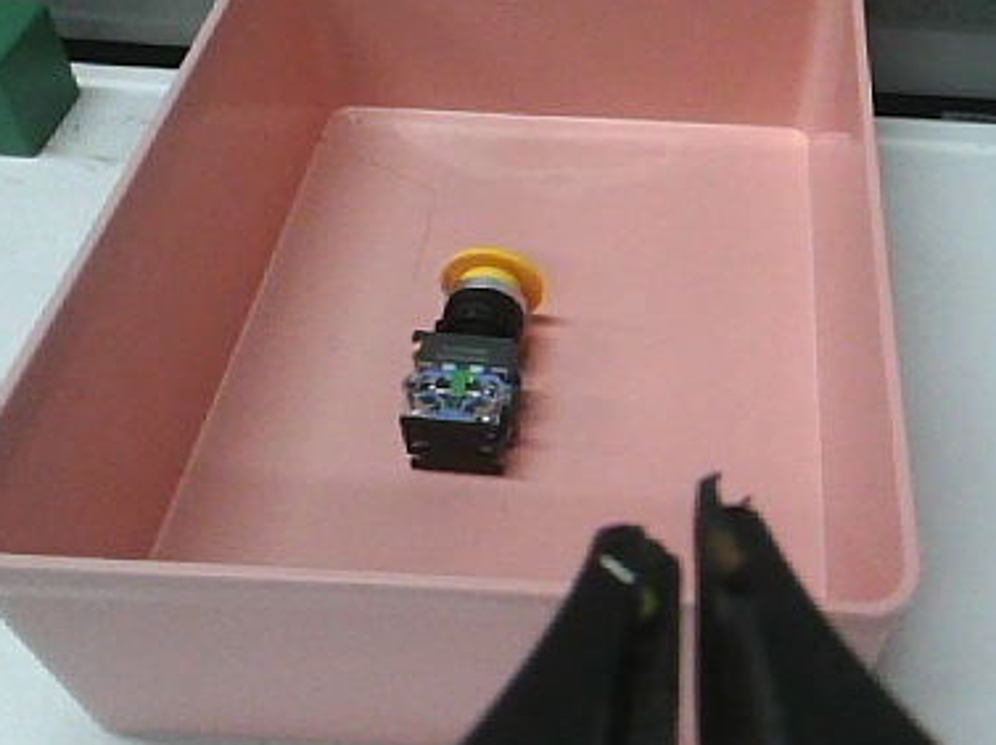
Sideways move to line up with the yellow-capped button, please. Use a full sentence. The left/right displacement of the yellow-capped button relative to the tool tip is 0.069 m to the left.
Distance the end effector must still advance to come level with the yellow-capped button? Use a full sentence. Along the gripper's pointing direction, the yellow-capped button lies ahead of the fingertips by 0.300 m.
